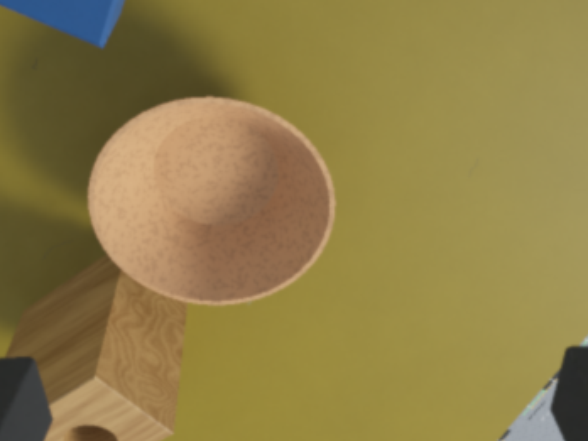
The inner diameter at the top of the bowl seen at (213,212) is 8.3cm.
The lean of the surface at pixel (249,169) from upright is 90 degrees.
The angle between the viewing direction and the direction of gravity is 34 degrees.
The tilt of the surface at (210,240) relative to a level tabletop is 56 degrees.
